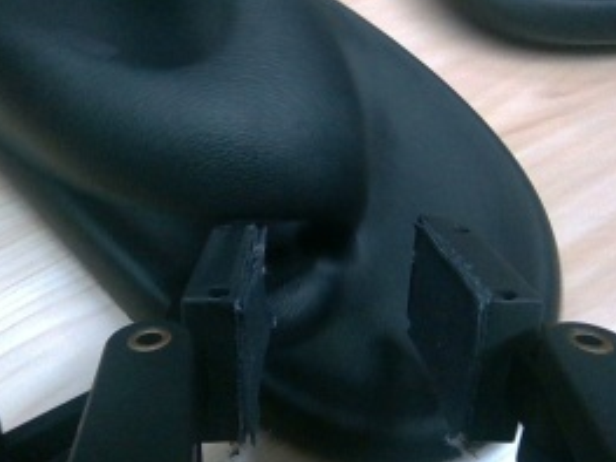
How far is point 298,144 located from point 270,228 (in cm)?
2.0

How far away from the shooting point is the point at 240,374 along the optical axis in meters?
0.074

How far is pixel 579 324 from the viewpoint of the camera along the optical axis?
0.073 meters

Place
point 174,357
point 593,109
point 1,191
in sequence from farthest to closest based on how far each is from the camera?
1. point 593,109
2. point 1,191
3. point 174,357

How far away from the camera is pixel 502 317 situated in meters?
0.073

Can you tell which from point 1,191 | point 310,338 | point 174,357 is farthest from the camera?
point 1,191

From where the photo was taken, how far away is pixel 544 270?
138 millimetres

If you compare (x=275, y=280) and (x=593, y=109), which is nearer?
(x=275, y=280)

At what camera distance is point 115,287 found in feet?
0.398

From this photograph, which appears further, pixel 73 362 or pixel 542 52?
pixel 542 52

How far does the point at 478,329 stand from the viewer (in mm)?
74

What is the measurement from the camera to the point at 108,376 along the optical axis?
0.062 m

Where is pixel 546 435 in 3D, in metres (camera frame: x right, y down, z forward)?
(0.031, 0.027, 0.067)

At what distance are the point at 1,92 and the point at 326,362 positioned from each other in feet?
0.306

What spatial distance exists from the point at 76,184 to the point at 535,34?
0.537 feet

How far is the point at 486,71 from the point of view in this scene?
184 mm

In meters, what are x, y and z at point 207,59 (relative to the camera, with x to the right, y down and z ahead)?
(-0.023, -0.040, 0.118)

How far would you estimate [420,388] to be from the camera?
0.105m

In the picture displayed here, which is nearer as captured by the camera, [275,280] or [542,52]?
[275,280]

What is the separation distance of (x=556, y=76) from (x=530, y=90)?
1.3 centimetres

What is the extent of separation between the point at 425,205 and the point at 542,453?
0.083 metres

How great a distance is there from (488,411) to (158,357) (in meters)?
0.050

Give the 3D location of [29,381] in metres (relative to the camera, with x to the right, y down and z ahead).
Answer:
(-0.068, 0.037, 0.121)
